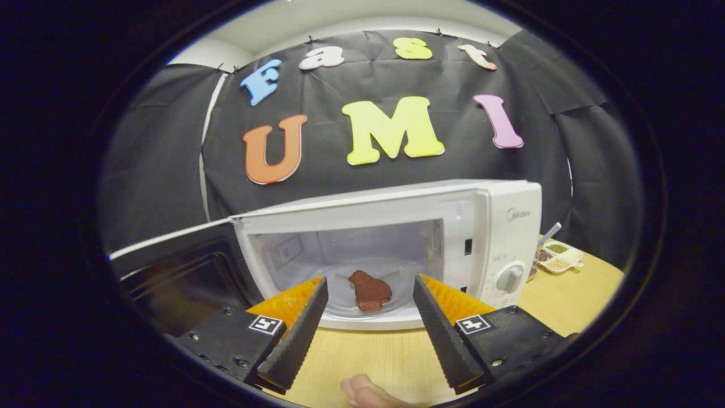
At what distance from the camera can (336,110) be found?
0.63m

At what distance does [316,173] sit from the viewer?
2.118 ft

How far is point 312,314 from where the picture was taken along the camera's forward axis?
3.83 inches

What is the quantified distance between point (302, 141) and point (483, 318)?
733mm

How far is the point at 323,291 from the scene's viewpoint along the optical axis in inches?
5.21

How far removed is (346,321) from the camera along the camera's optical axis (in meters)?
0.24

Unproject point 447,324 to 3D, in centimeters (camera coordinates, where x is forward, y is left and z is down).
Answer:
(7.1, -4.4, 7.1)

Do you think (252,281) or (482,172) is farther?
(482,172)

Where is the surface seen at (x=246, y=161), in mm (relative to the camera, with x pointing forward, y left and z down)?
(601, 486, -218)

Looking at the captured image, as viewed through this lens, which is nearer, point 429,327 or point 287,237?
point 429,327

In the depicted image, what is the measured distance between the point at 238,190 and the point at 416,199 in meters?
0.70

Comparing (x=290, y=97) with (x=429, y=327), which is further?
(x=290, y=97)

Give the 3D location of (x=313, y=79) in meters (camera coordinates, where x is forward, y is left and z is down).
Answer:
(0.606, 0.240, -0.680)

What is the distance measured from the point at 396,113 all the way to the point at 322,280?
0.69 m

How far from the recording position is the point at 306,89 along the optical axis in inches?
23.75

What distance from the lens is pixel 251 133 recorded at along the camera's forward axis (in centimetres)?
59.0

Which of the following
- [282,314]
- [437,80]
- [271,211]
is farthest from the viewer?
[437,80]

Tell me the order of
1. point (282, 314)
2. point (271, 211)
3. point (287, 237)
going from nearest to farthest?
point (282, 314), point (271, 211), point (287, 237)

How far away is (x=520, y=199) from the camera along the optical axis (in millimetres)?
139

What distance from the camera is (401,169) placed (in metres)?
0.62

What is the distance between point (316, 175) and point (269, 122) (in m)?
0.35

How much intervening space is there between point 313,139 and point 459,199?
0.62 metres

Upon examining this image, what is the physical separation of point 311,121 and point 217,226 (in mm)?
618
